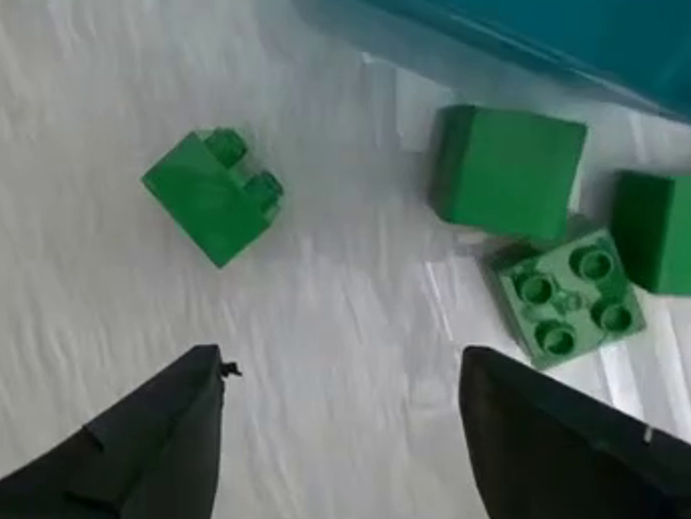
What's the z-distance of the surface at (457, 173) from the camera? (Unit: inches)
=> 6.6
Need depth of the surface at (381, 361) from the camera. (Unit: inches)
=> 8.3
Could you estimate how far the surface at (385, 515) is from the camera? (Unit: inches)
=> 8.9
